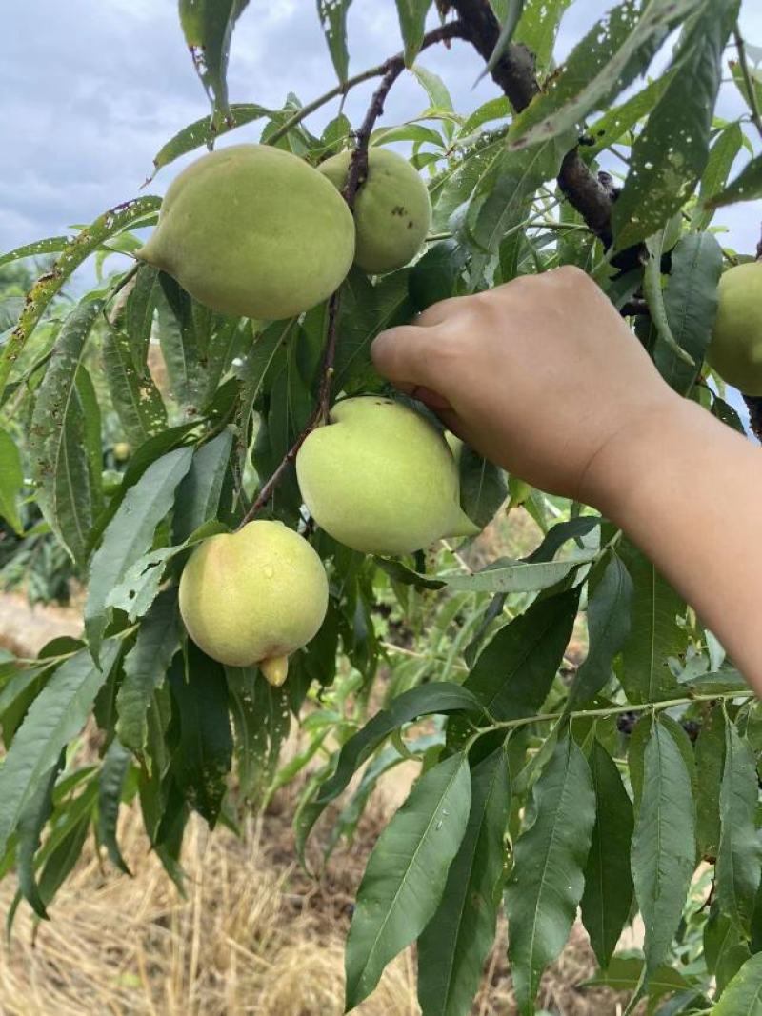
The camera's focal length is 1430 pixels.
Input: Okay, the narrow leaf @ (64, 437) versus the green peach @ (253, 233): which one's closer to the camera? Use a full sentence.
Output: Between the narrow leaf @ (64, 437) and the green peach @ (253, 233), the one that comes first in depth is the green peach.
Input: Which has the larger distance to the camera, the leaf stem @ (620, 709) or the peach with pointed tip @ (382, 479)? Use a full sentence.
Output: Comparing the peach with pointed tip @ (382, 479) and the leaf stem @ (620, 709), the more distant object is the leaf stem.
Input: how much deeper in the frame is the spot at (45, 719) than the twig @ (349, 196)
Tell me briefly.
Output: Depth-wise, the spot at (45, 719) exceeds the twig @ (349, 196) by 0.120 metres.
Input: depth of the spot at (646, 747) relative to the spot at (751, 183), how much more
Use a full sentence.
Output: Along the depth axis, the spot at (646, 747) lies beyond the spot at (751, 183) by 0.126 metres.
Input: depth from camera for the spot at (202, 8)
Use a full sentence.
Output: The spot at (202, 8) appears at a camera distance of 0.434 metres.
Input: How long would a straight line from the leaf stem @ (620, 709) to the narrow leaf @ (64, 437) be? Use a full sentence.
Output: Taking depth into account, the leaf stem @ (620, 709) and the narrow leaf @ (64, 437) are 0.260 metres apart.
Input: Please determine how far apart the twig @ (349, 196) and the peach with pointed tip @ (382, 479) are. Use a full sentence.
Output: The segment joining the twig @ (349, 196) and the peach with pointed tip @ (382, 479) has a length of 0.111 metres.
